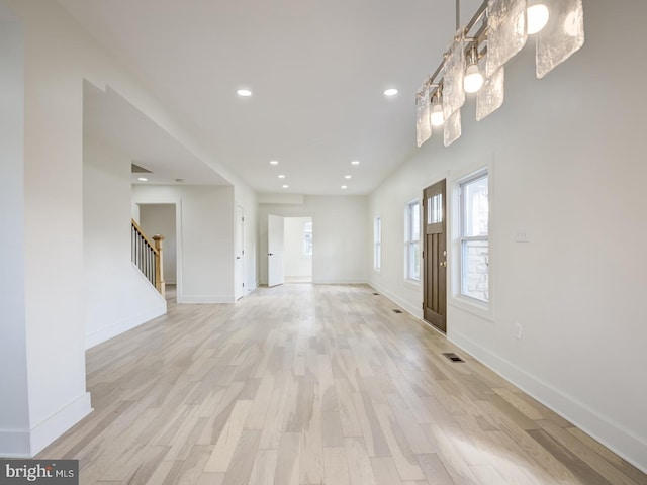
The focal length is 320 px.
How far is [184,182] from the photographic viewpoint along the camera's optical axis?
19.8 ft

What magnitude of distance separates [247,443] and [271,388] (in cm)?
70

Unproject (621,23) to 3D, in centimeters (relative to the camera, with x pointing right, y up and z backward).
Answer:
(156, 114, -165)

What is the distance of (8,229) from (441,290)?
418 cm

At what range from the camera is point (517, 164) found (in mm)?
2564

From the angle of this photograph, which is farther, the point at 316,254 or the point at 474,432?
the point at 316,254

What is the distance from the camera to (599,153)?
179 cm

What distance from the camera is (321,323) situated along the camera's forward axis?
15.3 ft

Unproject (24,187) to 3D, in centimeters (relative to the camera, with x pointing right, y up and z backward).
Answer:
(-159, 29, -169)

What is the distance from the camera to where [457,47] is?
146 centimetres

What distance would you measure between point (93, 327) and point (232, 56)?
3.43 m

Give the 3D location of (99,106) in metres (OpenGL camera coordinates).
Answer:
(-1.95, 1.18, -2.75)

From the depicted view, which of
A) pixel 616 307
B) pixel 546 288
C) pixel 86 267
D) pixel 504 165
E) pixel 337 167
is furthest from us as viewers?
pixel 337 167

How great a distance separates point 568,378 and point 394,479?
4.49 ft

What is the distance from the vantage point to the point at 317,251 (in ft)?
30.8

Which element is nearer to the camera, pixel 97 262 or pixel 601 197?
pixel 601 197

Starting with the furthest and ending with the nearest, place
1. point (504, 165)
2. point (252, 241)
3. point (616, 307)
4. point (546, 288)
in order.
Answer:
point (252, 241)
point (504, 165)
point (546, 288)
point (616, 307)

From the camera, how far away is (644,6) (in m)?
1.54

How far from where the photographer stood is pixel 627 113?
164 cm

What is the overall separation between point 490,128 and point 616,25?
1.27 metres

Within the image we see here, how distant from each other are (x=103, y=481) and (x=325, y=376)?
163 centimetres

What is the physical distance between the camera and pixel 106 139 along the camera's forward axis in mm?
3684

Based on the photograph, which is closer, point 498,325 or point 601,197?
point 601,197
